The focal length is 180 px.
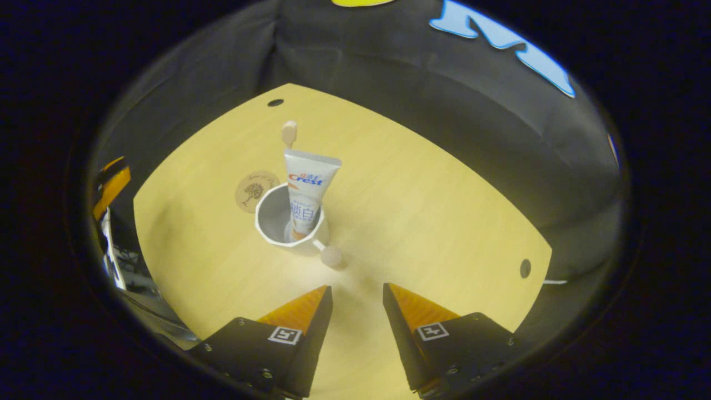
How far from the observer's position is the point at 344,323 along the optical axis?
0.743 ft

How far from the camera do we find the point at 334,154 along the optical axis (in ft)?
1.182

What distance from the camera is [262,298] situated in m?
0.238

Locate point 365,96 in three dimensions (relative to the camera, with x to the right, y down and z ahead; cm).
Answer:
(4.7, -42.9, 45.8)

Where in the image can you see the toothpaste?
(308, 186)

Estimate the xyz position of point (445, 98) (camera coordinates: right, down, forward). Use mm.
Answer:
(218, -312, 292)

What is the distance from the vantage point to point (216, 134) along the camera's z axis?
1.335ft

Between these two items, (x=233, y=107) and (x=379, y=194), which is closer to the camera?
(x=379, y=194)

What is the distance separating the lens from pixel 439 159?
14.30 inches

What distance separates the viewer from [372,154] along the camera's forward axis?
1.209 feet

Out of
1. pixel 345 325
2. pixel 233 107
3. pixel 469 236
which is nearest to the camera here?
pixel 345 325

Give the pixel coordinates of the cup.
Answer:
(289,228)

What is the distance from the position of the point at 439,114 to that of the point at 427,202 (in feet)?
0.872

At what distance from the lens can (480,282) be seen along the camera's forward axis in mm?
234

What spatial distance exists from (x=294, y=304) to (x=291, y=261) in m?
0.164

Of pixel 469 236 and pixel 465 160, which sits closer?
pixel 469 236

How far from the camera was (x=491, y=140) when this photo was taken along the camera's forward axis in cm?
28.3

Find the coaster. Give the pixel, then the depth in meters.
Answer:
[256, 191], 0.317 meters

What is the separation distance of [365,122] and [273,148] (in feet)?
0.789

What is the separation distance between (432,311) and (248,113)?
70.9 centimetres
